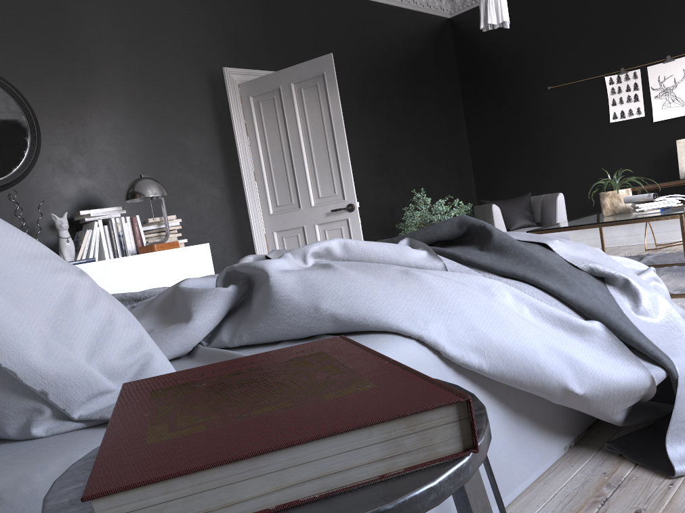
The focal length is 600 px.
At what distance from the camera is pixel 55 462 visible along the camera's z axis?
890 millimetres

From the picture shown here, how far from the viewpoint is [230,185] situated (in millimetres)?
5772

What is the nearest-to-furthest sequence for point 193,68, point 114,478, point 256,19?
1. point 114,478
2. point 193,68
3. point 256,19

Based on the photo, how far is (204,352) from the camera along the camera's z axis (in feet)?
4.82

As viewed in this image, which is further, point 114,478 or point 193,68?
point 193,68

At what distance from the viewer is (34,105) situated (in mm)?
4553

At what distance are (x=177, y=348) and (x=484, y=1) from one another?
2974 millimetres

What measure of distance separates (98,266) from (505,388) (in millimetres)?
3261

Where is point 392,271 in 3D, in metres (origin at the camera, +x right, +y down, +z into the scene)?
(0.14, 0.04, 1.65)

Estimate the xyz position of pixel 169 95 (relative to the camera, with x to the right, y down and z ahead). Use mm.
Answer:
(-1541, -1441, 5386)

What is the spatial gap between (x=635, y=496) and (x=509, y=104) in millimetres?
7402

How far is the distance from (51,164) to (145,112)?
0.96m

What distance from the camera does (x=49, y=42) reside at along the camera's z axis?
184 inches

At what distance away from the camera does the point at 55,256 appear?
1133 millimetres

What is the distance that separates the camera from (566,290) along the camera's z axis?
1.78 metres

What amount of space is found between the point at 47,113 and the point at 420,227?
4.16 metres

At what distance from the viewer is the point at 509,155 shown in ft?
27.7

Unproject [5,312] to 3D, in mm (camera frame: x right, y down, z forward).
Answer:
(-532, 88, 945)

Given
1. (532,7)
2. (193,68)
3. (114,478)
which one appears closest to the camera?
(114,478)

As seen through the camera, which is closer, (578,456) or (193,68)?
(578,456)

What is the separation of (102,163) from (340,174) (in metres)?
2.04

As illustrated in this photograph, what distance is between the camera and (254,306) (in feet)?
5.01

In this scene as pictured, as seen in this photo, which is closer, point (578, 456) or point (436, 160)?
point (578, 456)
